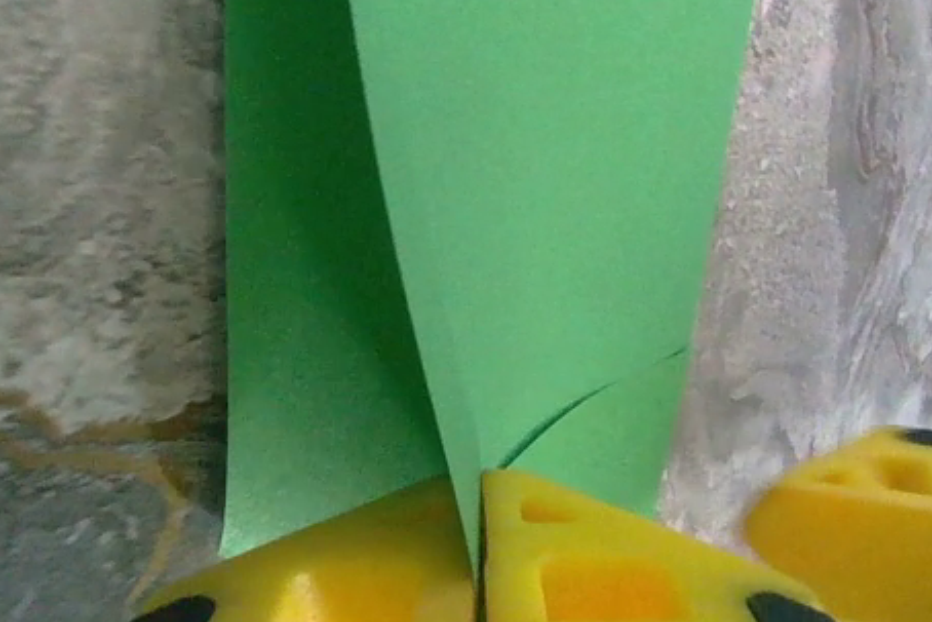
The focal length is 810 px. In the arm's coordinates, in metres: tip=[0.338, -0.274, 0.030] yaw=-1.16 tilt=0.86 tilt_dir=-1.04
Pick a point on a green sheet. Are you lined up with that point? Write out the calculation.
Green sheet: pixel (477, 140)
Where the gripper would land if lowered vertically: (399, 468)
Error right in the picture: about 0.009 m
Error up in the picture: about 0.042 m
Picture right, in the arm's axes = (cos(yaw), sin(yaw)) = (cos(-1.16), sin(-1.16)) = (0.399, -0.917)
Picture up, in the arm's axes = (-sin(yaw), cos(yaw)) = (0.917, 0.399)
Move = error right * picture right + error up * picture up = 0.009 * (0.399, -0.917) + 0.042 * (0.917, 0.399) = (0.042, 0.009) m
Goal = tip + move = (0.338, -0.274) + (0.042, 0.009) = (0.380, -0.265) m
Distance to move = sqrt(0.042^2 + 0.009^2) = 0.043 m
Lined up (within 0.02 m)? 0.043 >= 0.02, so no
